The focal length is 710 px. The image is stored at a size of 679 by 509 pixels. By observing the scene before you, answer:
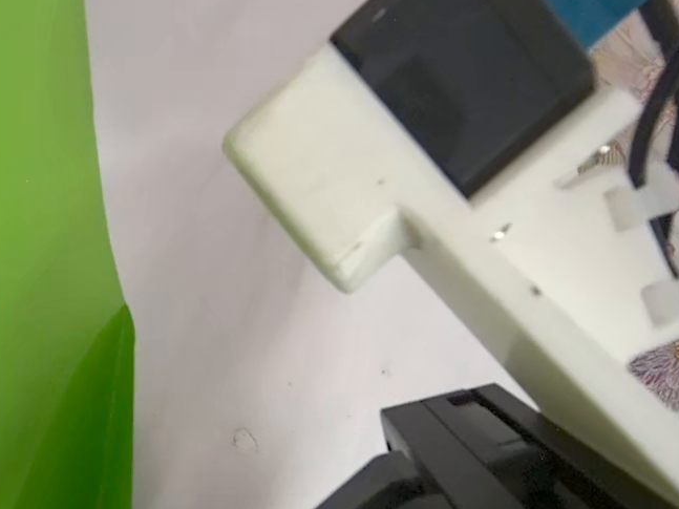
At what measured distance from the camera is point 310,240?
0.355ft

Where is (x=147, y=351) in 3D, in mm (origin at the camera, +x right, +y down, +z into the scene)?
(-48, 22, 169)

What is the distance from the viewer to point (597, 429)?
12.1cm

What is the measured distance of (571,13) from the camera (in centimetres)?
12.4

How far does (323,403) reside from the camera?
0.782 ft

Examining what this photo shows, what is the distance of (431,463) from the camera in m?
0.142

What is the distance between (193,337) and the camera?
185mm

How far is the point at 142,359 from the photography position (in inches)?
6.55

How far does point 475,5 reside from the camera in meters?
0.111

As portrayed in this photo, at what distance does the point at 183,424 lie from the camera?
0.580 feet

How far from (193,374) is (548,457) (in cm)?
8.5

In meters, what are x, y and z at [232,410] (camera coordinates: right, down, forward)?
(-0.031, 0.041, 0.195)

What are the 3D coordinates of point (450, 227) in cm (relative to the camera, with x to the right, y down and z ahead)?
(1.4, -0.3, 11.1)
